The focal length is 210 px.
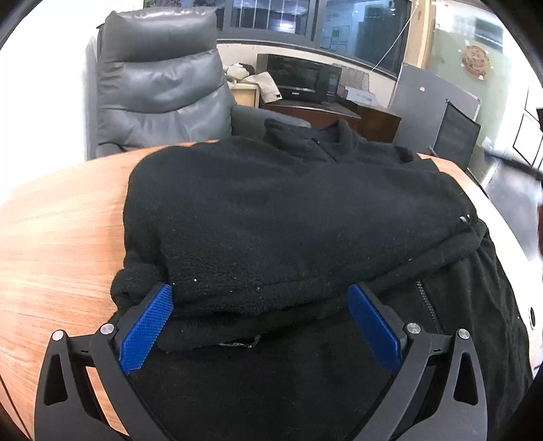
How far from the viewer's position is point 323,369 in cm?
11.2

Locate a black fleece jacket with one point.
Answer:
(288, 210)

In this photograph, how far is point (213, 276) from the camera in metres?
0.106

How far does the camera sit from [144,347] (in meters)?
0.066

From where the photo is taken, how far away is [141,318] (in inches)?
2.70

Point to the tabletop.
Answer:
[61,237]

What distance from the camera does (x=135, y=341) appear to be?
0.061 metres

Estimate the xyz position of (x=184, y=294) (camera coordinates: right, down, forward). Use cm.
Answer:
(-4.4, 3.8, 10.3)

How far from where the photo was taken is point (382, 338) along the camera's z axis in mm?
68

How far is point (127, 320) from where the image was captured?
0.065 m

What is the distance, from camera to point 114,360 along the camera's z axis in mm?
42

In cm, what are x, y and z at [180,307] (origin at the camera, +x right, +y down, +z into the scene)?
(-4.8, 4.7, 10.5)

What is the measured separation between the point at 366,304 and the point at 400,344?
32 mm

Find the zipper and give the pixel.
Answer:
(429, 305)
